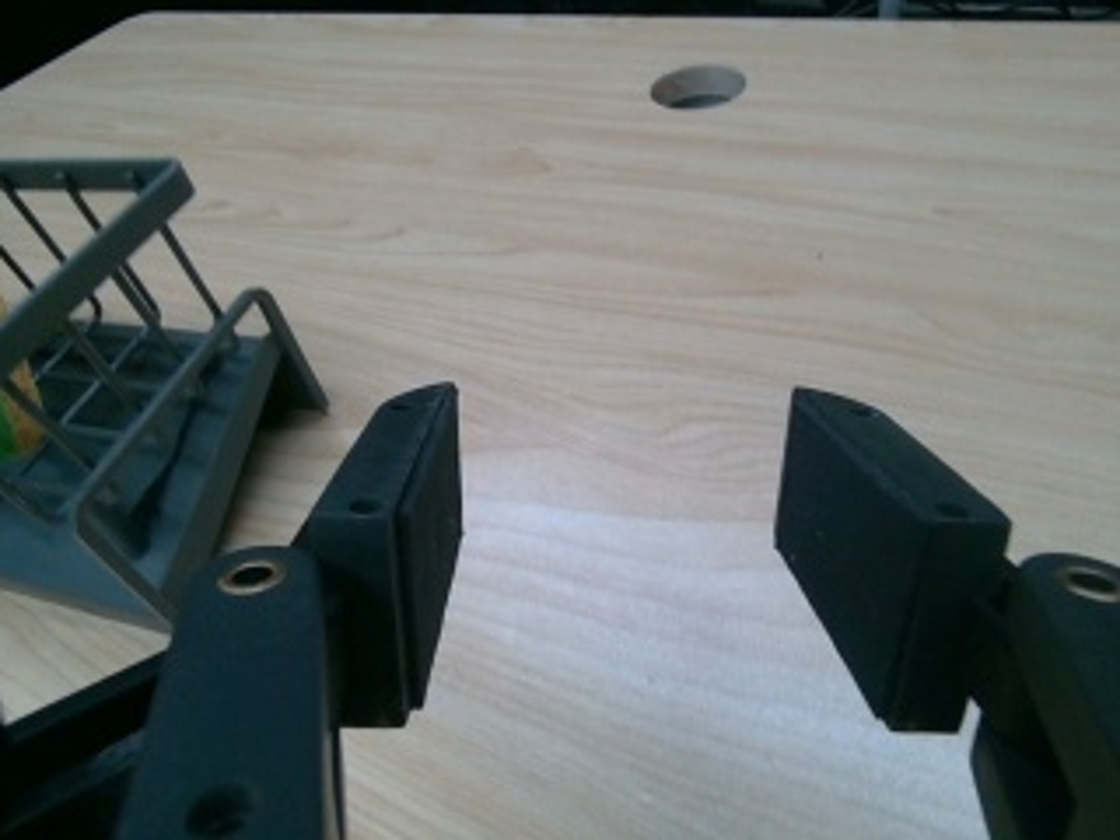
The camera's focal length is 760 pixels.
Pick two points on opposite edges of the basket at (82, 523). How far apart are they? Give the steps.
True size ≈ 13.2 cm
Edge pixels: (9, 585), (124, 163)
Size in pixels = √((124 − 9)² + (585 − 163)²) = 437 px
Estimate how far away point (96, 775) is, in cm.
6.3
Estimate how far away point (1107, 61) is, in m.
0.35
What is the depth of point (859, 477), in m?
0.09
